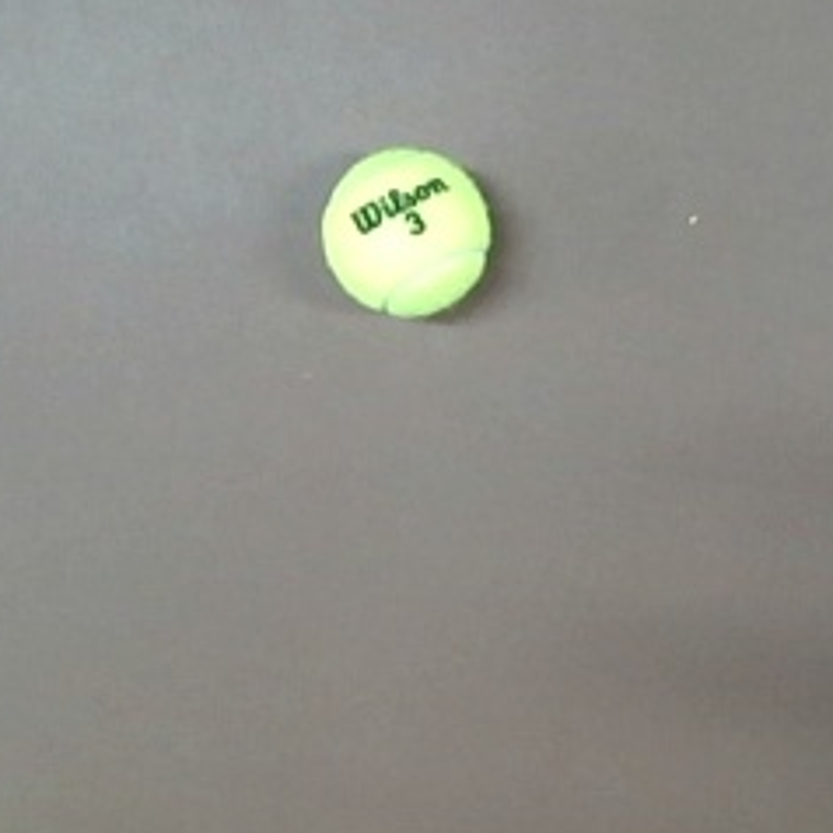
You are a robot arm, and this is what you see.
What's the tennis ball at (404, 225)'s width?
roughly 6.8 cm
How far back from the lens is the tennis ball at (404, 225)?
That's 53.7 cm.
